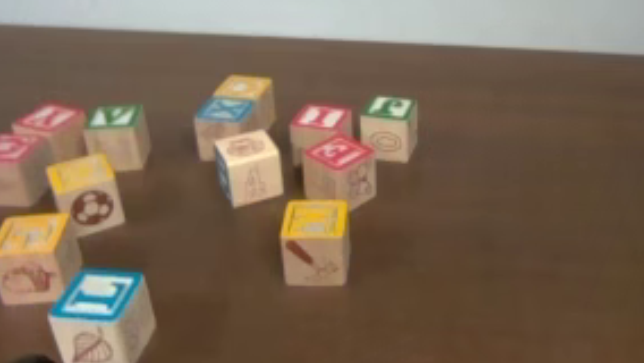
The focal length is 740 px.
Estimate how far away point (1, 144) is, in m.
0.42
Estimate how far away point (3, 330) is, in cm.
33.8
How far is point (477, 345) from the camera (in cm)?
33.3
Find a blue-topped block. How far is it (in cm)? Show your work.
Location: (98, 309)
Endpoints: (51, 321), (155, 321)
Apparent size = 155 − 51 = 104 px
True size ≈ 4.3 cm
Depth = focal length × true size / apparent size = 740 × 4.3 / 104 = 30.6 cm
